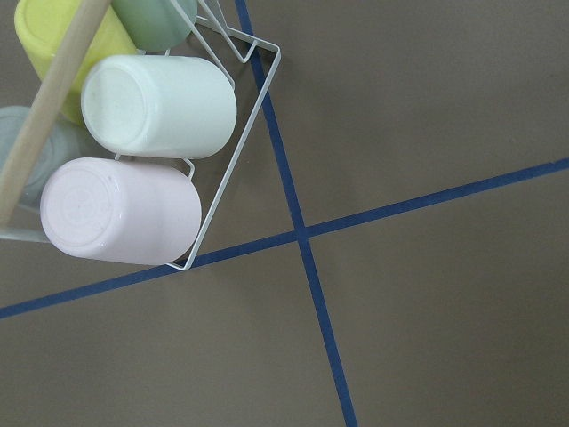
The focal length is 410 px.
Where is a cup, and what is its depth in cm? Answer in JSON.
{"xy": [148, 106], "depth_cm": 24.0}
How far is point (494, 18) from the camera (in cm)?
38.6
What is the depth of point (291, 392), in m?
0.373
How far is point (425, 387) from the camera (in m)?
0.363
